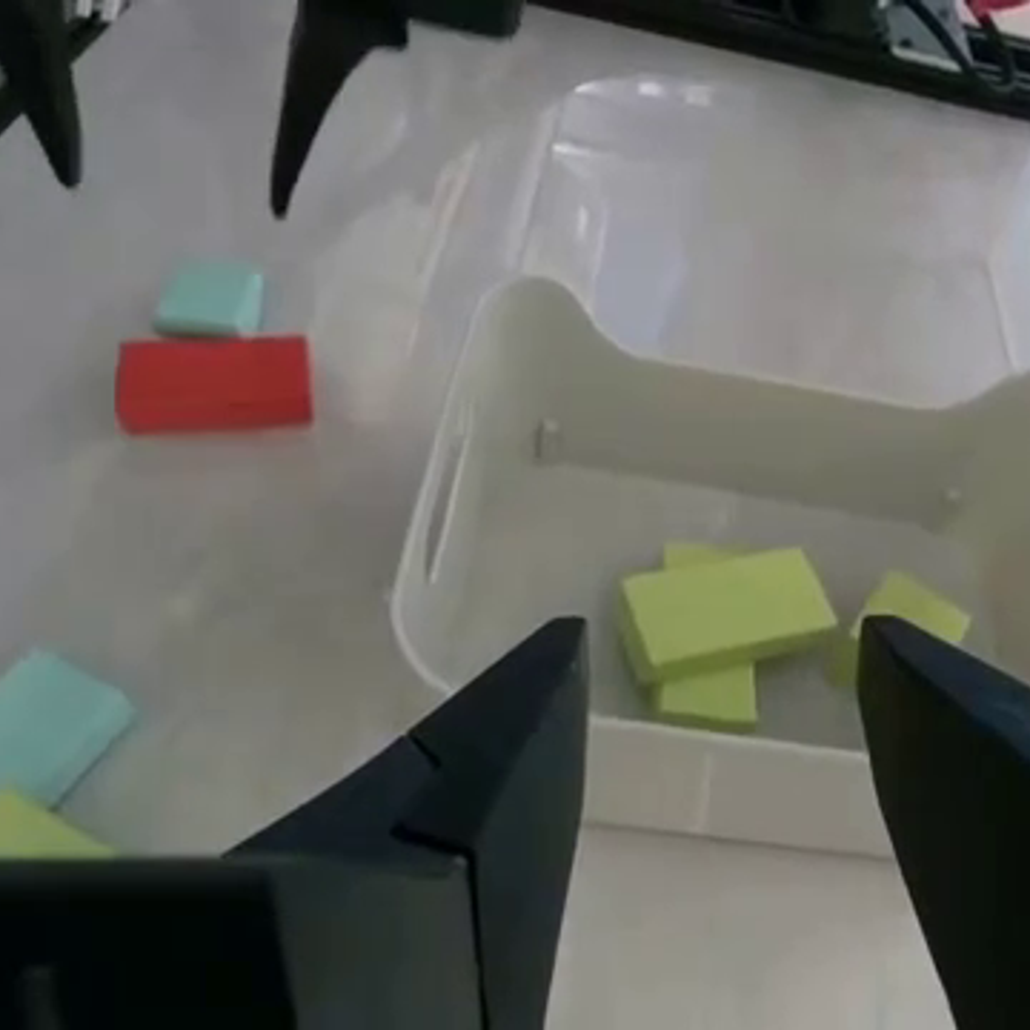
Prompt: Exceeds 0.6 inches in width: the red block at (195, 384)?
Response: Yes.

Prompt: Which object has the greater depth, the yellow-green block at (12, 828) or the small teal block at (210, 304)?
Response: The small teal block is farther.

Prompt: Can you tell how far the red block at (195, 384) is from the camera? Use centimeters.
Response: It's about 30.8 centimeters away.

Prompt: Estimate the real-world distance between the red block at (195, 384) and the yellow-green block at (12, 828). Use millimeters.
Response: Roughly 152 millimeters in a straight line.

